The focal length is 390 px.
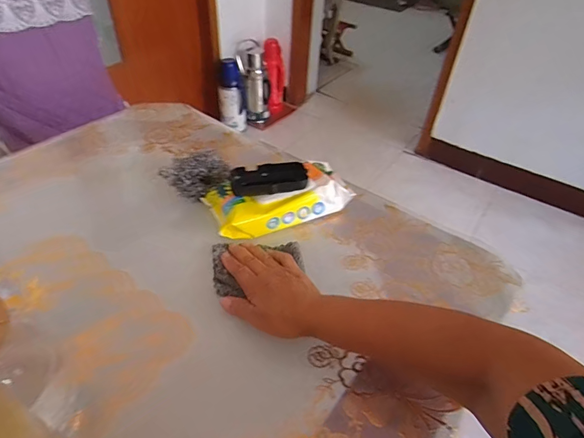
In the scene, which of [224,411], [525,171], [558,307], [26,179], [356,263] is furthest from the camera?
[525,171]

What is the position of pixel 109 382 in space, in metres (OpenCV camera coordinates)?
(-0.189, 0.169, 0.406)

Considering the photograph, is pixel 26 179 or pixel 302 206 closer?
pixel 302 206

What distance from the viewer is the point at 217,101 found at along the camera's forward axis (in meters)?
2.06

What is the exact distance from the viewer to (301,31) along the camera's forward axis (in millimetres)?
2158

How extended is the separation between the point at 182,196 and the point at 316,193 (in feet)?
0.67

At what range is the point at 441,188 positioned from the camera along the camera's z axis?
6.454ft

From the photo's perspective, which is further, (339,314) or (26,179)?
(26,179)

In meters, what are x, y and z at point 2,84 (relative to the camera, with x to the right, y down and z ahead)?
(-0.793, -0.368, 1.075)

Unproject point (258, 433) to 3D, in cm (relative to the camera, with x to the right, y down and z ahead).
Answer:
(-3.2, 20.6, 37.7)

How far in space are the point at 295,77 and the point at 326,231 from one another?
6.204 ft

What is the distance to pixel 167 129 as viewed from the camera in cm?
78.3

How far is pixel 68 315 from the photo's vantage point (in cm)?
45.8

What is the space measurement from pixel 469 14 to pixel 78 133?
63.66 inches

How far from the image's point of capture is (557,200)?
181.6cm

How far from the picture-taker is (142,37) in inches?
65.99

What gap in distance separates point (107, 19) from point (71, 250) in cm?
134.7

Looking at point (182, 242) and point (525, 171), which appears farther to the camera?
point (525, 171)

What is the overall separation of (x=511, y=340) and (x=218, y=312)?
12.04 inches

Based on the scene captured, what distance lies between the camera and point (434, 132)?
82.83 inches

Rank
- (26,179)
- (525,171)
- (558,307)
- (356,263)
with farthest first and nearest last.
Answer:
(525,171), (558,307), (26,179), (356,263)

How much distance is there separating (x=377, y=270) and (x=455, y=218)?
5.149 ft

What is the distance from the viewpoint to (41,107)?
45.56 inches
